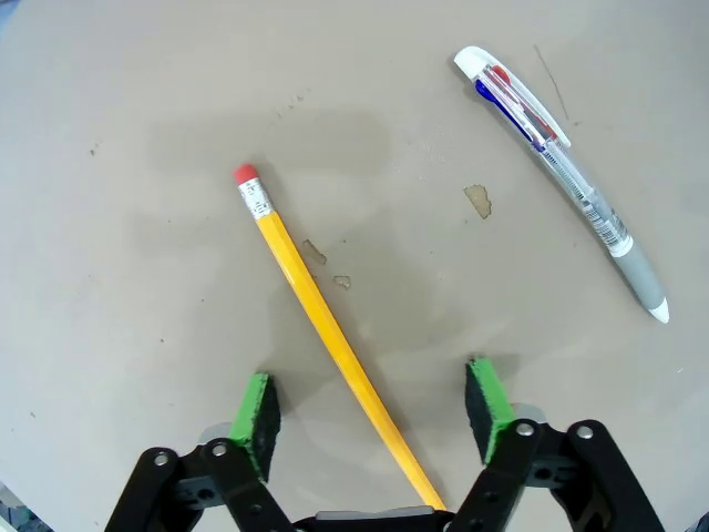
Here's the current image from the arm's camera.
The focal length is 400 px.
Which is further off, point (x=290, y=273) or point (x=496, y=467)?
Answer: point (x=290, y=273)
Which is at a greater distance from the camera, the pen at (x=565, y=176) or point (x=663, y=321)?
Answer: point (x=663, y=321)
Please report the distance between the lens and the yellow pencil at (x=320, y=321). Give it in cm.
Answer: 13.7
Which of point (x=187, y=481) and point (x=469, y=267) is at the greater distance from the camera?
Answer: point (x=469, y=267)
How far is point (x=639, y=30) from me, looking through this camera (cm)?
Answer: 10.8
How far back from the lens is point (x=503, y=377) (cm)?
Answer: 15.1
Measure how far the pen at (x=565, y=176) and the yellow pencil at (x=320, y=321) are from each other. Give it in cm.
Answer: 9.7
